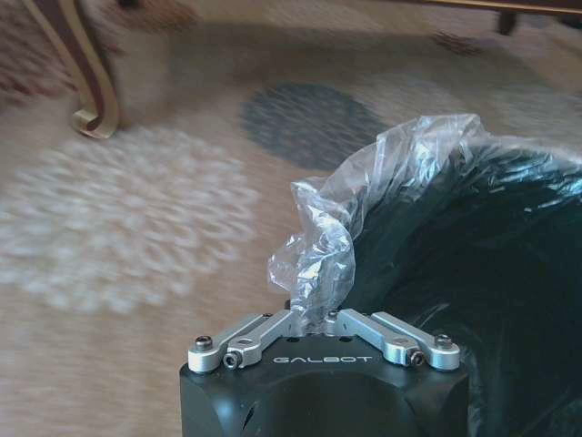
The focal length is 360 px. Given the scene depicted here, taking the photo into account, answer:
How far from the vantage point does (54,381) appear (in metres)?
0.447

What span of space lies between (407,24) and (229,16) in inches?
28.60

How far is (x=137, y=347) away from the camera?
0.489m

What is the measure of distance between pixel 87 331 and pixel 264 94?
0.704 m

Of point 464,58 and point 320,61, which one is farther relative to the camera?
point 464,58

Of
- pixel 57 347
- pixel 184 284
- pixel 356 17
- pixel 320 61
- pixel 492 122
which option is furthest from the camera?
pixel 356 17

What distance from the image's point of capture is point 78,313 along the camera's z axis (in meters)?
0.507

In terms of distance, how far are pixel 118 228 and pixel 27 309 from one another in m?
0.175

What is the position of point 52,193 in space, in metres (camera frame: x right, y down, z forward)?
(-0.430, -0.054, 0.638)

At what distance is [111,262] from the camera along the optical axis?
566 millimetres

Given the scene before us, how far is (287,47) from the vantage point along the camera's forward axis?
1153 mm

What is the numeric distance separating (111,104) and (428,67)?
1.004 m

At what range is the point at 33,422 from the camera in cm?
41.7

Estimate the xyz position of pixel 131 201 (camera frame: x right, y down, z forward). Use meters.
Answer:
(-0.294, -0.040, 0.652)

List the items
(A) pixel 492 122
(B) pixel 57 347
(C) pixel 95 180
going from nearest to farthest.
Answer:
(B) pixel 57 347 < (C) pixel 95 180 < (A) pixel 492 122

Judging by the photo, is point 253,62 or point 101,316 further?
point 253,62

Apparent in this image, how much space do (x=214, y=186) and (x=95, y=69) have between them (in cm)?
29.6

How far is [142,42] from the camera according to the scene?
1.041 meters

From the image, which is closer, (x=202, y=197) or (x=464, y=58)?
(x=202, y=197)

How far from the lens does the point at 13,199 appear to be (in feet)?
2.022

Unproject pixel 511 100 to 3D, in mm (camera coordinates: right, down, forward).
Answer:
(700, -393, 1137)

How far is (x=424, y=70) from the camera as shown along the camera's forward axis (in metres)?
1.190

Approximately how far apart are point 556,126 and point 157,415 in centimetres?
126.6
